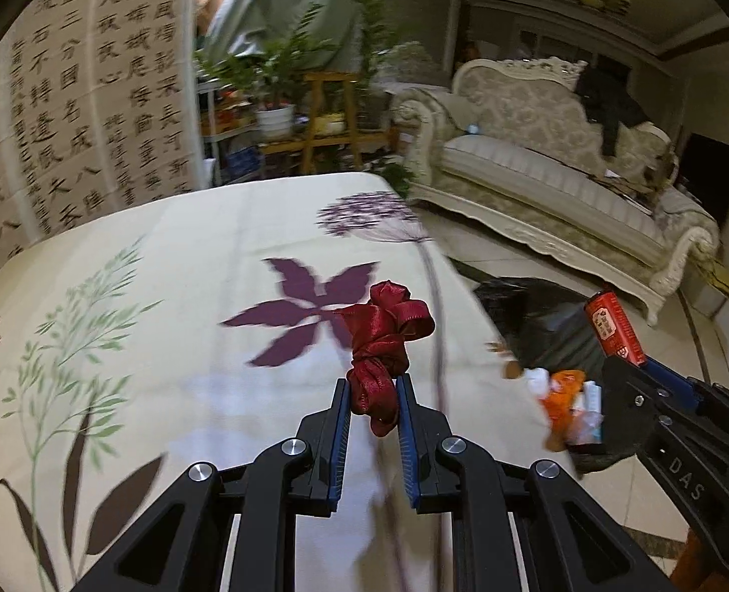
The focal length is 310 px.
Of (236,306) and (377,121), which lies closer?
(236,306)

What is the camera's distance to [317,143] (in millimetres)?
1108

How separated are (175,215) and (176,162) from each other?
70.7 centimetres

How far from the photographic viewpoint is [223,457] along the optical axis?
13.5 cm

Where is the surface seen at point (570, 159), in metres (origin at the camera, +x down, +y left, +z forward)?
(-0.871, -1.260, 1.454)

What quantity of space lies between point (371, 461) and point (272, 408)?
0.062 m

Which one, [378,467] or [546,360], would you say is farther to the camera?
[546,360]

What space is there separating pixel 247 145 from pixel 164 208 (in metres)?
1.095

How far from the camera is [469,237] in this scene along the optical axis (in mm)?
1531

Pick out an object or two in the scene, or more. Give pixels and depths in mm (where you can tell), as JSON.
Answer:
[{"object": "floral tablecloth", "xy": [178, 286], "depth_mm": 233}, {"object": "calligraphy screen", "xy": [68, 126]}, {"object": "crumpled dark red ribbon", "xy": [386, 336], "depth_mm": 119}]

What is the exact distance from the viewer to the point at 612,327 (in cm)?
13.0

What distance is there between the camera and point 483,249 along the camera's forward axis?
57.56 inches

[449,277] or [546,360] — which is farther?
[546,360]

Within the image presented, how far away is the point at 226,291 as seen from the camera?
0.230 meters

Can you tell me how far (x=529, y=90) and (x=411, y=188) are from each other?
109.2 cm

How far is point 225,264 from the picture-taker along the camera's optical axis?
0.847ft

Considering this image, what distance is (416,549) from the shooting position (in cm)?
10.5

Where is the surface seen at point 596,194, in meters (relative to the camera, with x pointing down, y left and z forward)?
(-0.493, -1.074, 1.079)
